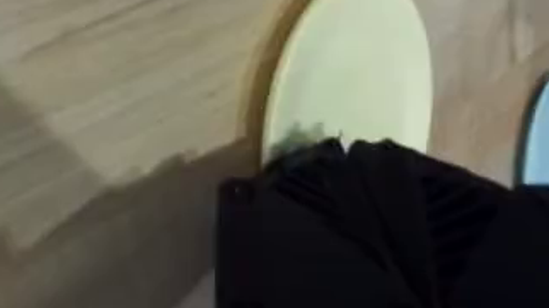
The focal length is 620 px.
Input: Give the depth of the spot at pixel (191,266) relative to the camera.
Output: about 0.182 metres
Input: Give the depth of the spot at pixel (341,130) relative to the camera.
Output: about 0.231 metres
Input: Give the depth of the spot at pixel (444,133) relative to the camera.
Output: about 0.323 metres
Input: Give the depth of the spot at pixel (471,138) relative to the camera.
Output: about 0.356 metres
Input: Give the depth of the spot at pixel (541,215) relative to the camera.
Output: about 0.162 metres
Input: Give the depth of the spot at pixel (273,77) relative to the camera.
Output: about 0.200 metres
